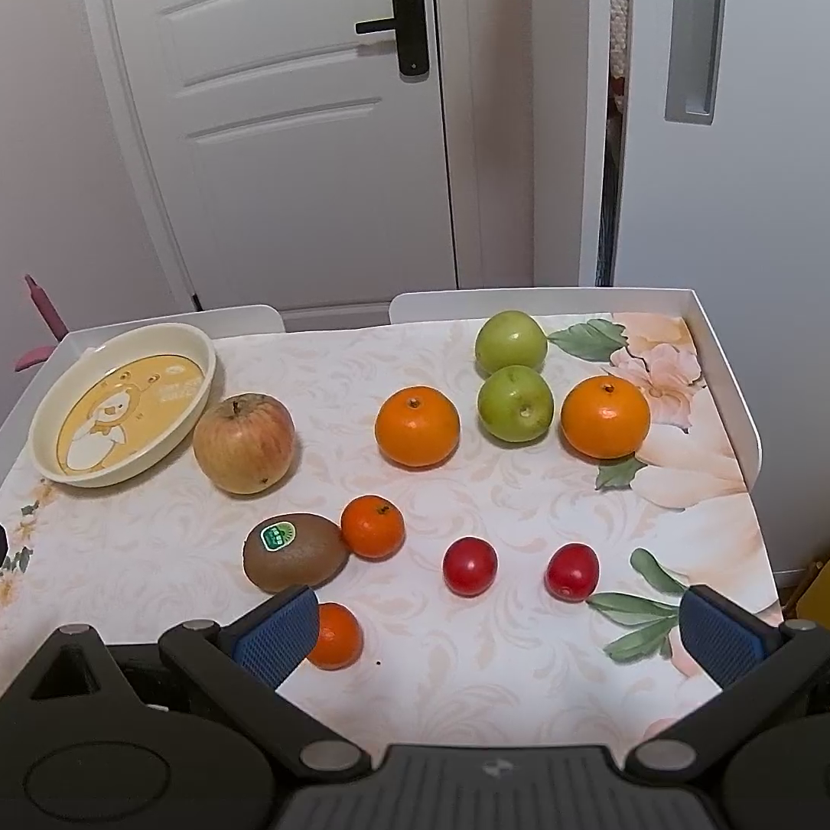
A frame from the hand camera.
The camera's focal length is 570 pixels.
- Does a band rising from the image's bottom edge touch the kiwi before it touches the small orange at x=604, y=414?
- yes
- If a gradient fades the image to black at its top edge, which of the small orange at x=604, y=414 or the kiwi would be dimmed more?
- the small orange
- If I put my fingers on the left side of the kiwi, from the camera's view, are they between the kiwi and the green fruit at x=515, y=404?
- no
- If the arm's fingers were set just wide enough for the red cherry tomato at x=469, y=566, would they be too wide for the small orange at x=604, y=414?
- no
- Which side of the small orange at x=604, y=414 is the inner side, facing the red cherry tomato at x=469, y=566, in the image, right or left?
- left
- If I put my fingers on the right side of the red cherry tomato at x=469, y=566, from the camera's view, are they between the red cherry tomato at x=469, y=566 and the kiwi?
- no
